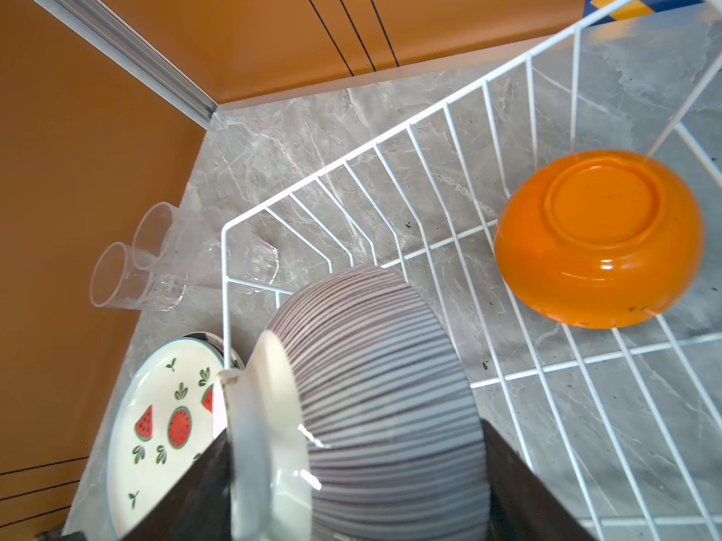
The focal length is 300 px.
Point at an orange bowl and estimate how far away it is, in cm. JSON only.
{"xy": [601, 244], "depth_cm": 16.9}
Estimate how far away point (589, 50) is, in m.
0.28
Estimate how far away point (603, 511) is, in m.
0.19
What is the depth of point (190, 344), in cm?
36.2
